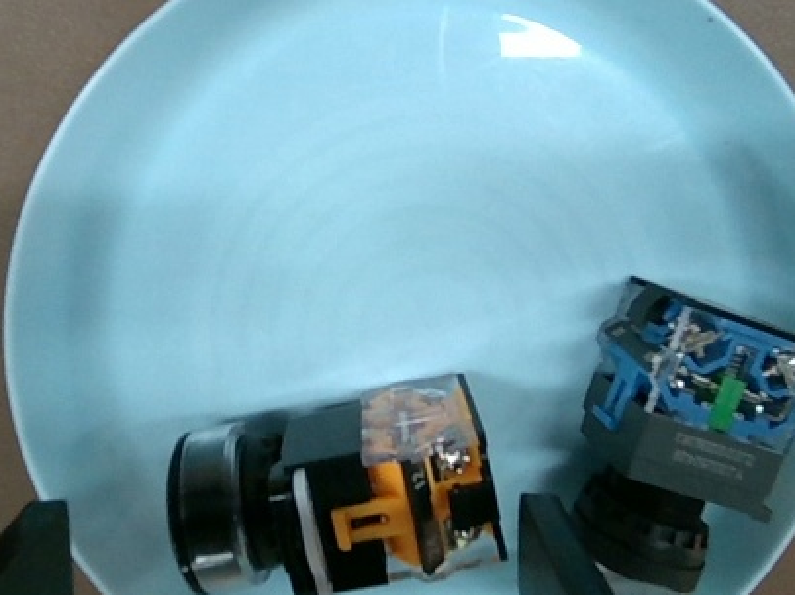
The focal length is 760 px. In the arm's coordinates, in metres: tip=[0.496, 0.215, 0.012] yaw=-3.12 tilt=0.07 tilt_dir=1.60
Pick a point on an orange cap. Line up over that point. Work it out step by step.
Orange cap: pixel (351, 511)
Spot straight below the gripper: (299, 512)
Error right in the image ≈ 0.011 m
Error up in the image ≈ 0.008 m
Image right, in the arm's axes = (cos(yaw), sin(yaw)) = (cos(-3.12), sin(-3.12)) = (-1.000, -0.022)
Image up, in the arm's axes = (-sin(yaw), cos(yaw)) = (0.022, -1.000)
Move = error right · image right + error up · image up = 0.011 · (-1.000, -0.022) + 0.008 · (0.022, -1.000) = (-0.011, -0.008) m
Goal = tip + move = (0.496, 0.215) + (-0.011, -0.008) = (0.485, 0.207) m
Length of the move = √((-0.011)² + (-0.008)²) = 0.014 m
Lined up before the move (within 0.02 m)? 0.014 < 0.02, so yes
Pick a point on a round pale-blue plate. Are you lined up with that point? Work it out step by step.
Round pale-blue plate: pixel (420, 100)
Spot straight below the gripper: (299, 512)
Error right in the image ≈ 0.029 m
Error up in the image ≈ 0.088 m
Image right, in the arm's axes = (cos(yaw), sin(yaw)) = (cos(-3.12), sin(-3.12)) = (-1.000, -0.022)
Image up, in the arm's axes = (-sin(yaw), cos(yaw)) = (0.022, -1.000)
Move = error right · image right + error up · image up = 0.029 · (-1.000, -0.022) + 0.088 · (0.022, -1.000) = (-0.027, -0.089) m
Goal = tip + move = (0.496, 0.215) + (-0.027, -0.089) = (0.469, 0.126) m
Length of the move = √((-0.027)² + (-0.089)²) = 0.093 m
Lined up (within 0.02 m)? 0.093 ≥ 0.02, so no
